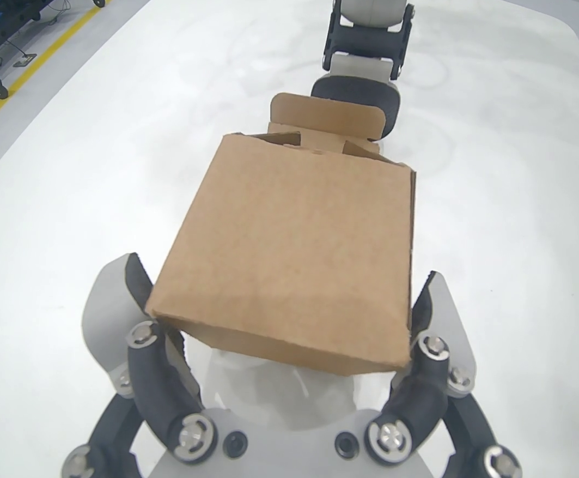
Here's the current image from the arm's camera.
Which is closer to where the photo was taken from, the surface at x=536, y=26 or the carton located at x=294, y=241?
The carton located at x=294, y=241 is closest.
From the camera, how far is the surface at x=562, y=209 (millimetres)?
It's roughly 195 millimetres from the lens.
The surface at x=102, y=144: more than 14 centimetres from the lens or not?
Yep.
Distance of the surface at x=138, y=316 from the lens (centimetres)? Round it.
Roughly 8 centimetres.
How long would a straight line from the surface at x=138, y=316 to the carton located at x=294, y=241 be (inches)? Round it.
approx 2 inches
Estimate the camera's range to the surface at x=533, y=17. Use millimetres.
I'd estimate 354 millimetres.
